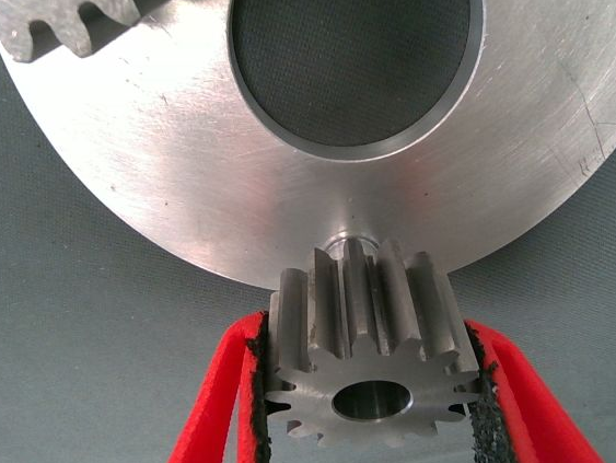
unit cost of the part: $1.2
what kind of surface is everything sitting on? a plain dark grey surface
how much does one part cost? $1.2
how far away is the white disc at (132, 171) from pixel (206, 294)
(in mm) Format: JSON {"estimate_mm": 47}
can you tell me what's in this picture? a gripper with red fingers is holding a metal gear over a big silver plate with a hole in it, and part of another toothed piece shows in the top left.
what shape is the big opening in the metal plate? it's round.
